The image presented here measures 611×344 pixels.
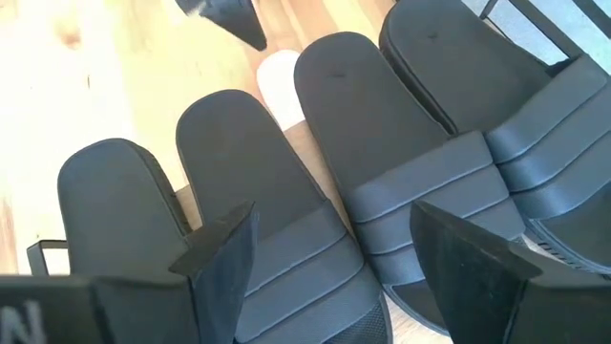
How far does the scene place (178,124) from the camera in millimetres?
231

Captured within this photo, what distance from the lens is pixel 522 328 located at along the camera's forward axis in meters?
0.057

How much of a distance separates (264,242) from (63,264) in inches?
6.22

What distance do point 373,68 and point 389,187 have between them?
0.351ft

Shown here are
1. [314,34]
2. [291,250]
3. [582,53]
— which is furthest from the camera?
[314,34]

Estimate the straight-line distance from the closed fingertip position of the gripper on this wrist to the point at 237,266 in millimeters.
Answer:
38

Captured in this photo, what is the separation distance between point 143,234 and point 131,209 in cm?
2.1

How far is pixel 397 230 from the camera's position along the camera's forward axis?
0.177 m

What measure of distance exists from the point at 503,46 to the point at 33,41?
66.6cm

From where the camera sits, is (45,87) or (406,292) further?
(45,87)

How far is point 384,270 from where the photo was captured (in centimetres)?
18.5

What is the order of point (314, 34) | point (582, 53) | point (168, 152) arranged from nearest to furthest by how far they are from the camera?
point (582, 53) → point (168, 152) → point (314, 34)

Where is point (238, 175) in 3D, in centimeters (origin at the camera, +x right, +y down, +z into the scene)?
(-4.8, 0.3, 21.4)

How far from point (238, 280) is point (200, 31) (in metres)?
0.482

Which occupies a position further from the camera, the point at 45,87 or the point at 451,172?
the point at 45,87

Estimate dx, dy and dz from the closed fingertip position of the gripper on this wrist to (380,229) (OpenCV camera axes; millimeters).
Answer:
(33, 16, 71)

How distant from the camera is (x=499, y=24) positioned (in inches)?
9.88

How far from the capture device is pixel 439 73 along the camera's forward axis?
0.751ft

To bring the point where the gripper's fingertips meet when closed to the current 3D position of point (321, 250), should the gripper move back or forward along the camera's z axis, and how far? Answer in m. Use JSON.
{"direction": "forward", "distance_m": 0.063}

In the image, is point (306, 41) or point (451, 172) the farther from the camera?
point (306, 41)

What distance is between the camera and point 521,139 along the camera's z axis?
7.02 inches

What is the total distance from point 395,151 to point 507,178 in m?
0.069

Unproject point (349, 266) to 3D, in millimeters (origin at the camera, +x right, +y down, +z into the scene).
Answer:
(25, 54, 175)

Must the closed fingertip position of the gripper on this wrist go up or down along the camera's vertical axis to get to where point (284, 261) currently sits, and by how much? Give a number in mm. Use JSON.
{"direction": "down", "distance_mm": 31}

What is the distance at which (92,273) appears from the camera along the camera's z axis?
0.672 ft

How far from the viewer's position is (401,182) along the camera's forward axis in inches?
6.90

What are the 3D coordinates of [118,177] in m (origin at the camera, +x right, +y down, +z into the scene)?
(-0.136, 0.005, 0.221)
